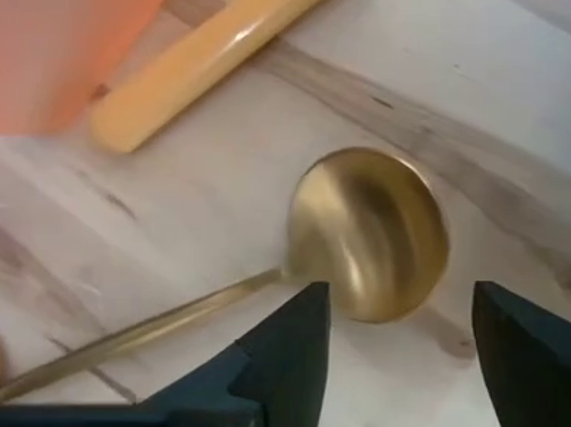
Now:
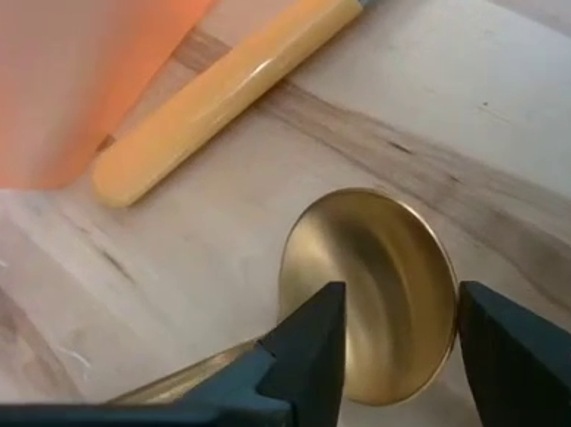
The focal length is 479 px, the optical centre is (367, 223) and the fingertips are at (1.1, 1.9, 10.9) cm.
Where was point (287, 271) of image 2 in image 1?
[297, 211]
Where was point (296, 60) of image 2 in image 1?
[287, 20]
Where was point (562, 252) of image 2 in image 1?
[518, 195]
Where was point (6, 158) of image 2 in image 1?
[5, 107]
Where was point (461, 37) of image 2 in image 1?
[435, 4]
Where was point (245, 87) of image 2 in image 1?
[237, 44]
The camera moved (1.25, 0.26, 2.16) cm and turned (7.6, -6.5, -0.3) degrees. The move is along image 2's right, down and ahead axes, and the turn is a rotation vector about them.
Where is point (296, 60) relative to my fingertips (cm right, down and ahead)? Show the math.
Match in image 1: (287, 20)
Lens distortion: small
With the camera's turn undone = (287, 20) rotated by (-7.6, 6.5, 0.3) degrees = (345, 93)
Shift in x = 345 - 296 = 49 px
Pixels from centre = 345 - 367 = -22 px
Depth = (focal length * move right - pixels from centre * move ahead) / shift = (479 * 1.25 - (-22) * 2.16) / 49 = (598.75 - (-47.52)) / 49 = 646.27 / 49 = 13.2 cm
Right of the camera = (x - centre x) * depth / focal length = (296 - 367) * 13.2 / 479 = -2.0 cm
Down from the camera = (y - centre y) * depth / focal length = (60 - 223) * 13.2 / 479 = -4.5 cm
Offset = (right, down, depth) - fingertips = (-2.0, -4.5, 13.2) - (1.1, 1.9, 10.9) = (-3.1, -6.4, 2.3) cm
Would closing now pinch that exact spot? no
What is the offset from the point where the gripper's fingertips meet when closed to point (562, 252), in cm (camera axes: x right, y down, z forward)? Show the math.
Match in image 1: (518, 195)
Lens distortion: small, but the shift is too small to rely on once the turn is undone
Depth by eye ~ 11.0 cm
Right of the camera = (x - centre x) * depth / focal length = (562 - 367) * 11.0 / 479 = 4.5 cm
Down from the camera = (y - centre y) * depth / focal length = (252 - 223) * 11.0 / 479 = 0.7 cm
Offset = (right, down, depth) - fingertips = (4.5, 0.7, 11.0) - (1.1, 1.9, 10.9) = (3.4, -1.2, 0.1) cm
Would closing now pinch that exact spot? maybe
